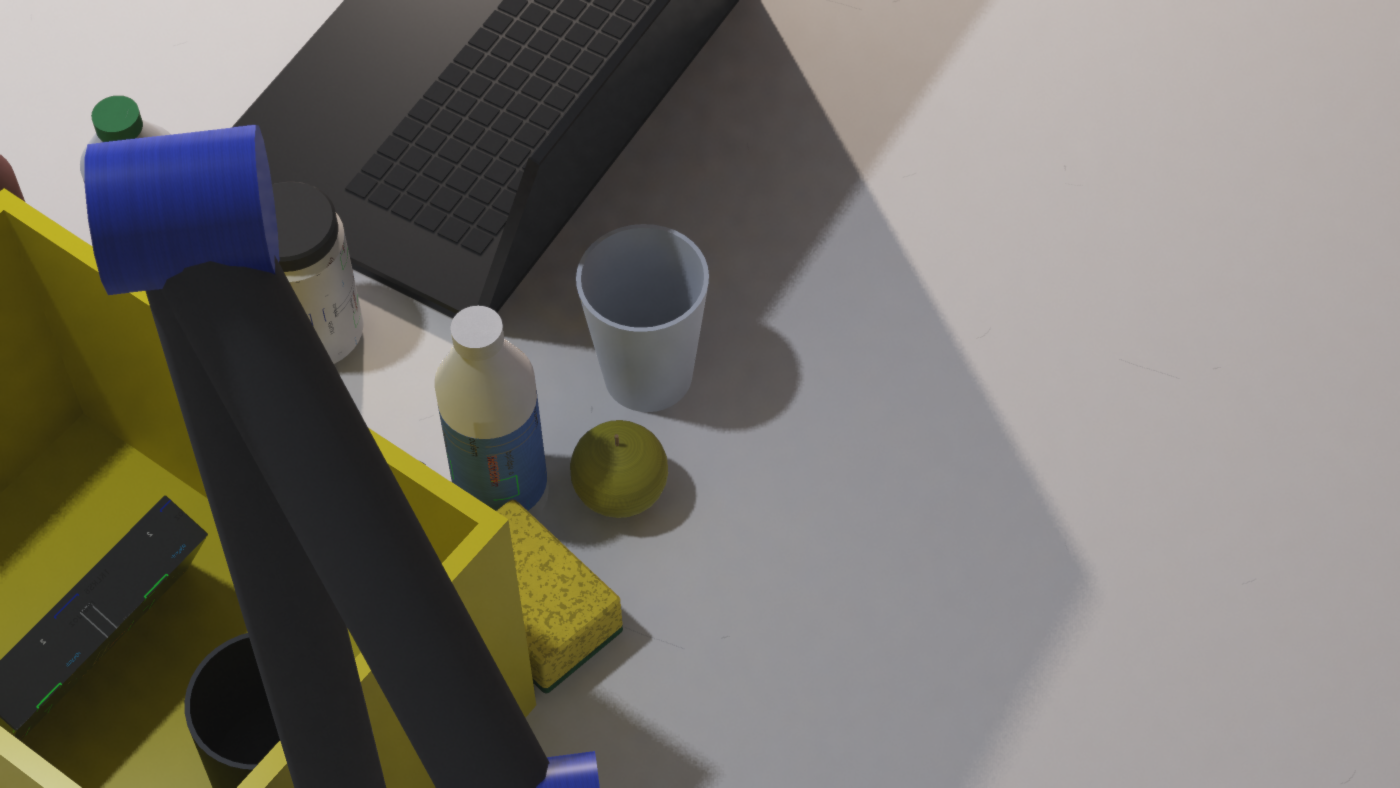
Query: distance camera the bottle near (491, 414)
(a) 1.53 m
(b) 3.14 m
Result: a
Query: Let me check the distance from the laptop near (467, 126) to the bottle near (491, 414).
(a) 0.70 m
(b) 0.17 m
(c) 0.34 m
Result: c
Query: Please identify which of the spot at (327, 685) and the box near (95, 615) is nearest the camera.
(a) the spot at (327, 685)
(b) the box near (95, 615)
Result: a
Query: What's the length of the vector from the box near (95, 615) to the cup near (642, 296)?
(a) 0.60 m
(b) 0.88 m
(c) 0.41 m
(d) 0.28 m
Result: c
